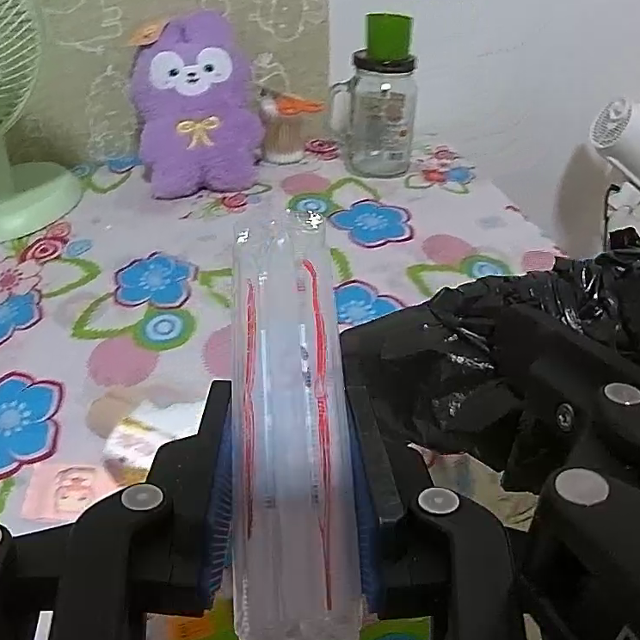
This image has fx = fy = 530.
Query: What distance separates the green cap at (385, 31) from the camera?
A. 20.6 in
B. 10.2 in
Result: A
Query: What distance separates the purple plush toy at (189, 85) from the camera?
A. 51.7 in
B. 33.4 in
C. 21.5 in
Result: C
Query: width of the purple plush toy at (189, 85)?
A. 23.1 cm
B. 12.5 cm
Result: B
